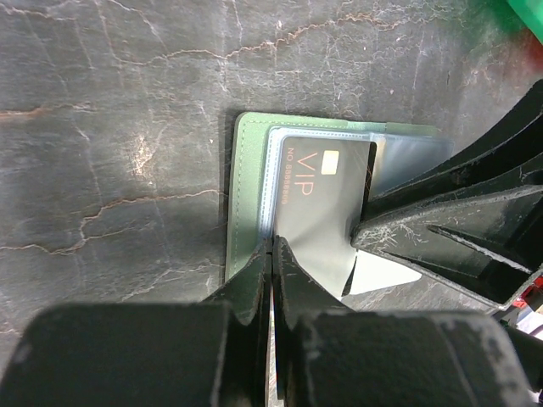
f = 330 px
<question>I'd like the distance from the camera to point (46, 81). (Unit: centimetres)</question>
<answer>9.1</answer>
<question>Looking at this photo, what's the depth of point (325, 264) in centimetres?</question>
<answer>17.3</answer>
<question>Tell me whether point (58, 69) is closer to the camera than point (431, 137).</question>
<answer>Yep.</answer>
<question>How far is point (64, 198) located from point (46, 81) in centimetres?</question>
<answer>3.4</answer>
<question>Estimate how far from the lens point (305, 274) is. (Unit: centimetres)</question>
<answer>10.3</answer>
<question>How long would a straight line from point (431, 137) to point (325, 264) be in centimetres?</question>
<answer>10.8</answer>
